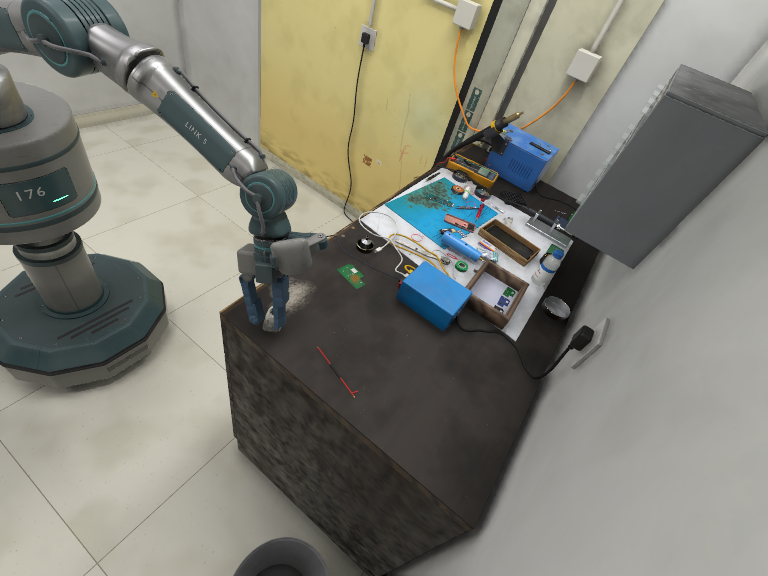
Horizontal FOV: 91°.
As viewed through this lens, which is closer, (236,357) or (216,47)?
(236,357)

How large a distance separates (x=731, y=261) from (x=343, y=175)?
79.15 inches

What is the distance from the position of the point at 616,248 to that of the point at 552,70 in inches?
36.99

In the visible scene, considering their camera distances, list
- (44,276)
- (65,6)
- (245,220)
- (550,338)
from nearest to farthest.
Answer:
(65,6)
(550,338)
(44,276)
(245,220)

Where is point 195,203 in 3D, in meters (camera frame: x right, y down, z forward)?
(-1.037, -0.465, 2.081)

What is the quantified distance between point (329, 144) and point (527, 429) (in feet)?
6.243

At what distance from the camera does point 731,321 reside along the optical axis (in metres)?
0.360

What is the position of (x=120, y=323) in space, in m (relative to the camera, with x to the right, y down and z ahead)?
(-0.903, 0.122, 1.297)

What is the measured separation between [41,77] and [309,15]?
147.9cm

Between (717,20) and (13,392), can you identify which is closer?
(717,20)

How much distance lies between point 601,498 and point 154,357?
1.538 metres

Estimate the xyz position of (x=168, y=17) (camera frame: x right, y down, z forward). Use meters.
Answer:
(-1.324, -1.662, 2.325)

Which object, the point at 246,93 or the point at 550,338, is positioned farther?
the point at 246,93

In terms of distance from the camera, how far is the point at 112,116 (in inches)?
93.78

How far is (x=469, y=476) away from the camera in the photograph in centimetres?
66.4

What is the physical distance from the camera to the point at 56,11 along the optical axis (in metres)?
0.533

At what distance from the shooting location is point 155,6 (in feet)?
7.342

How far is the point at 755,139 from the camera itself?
595 mm

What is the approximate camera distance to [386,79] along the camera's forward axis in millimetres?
1777

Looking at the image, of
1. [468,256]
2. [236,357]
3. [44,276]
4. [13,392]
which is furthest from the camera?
[13,392]

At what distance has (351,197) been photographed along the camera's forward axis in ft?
7.498

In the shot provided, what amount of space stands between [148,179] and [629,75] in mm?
2312

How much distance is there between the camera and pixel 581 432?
1.661ft
